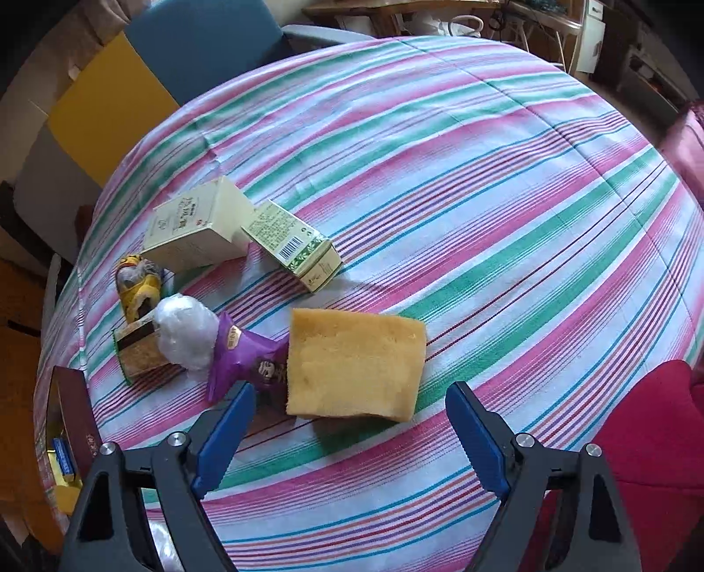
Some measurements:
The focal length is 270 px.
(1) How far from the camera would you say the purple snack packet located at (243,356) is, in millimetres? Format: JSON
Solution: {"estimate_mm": 141}
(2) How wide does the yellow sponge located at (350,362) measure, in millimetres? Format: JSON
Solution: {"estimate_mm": 68}
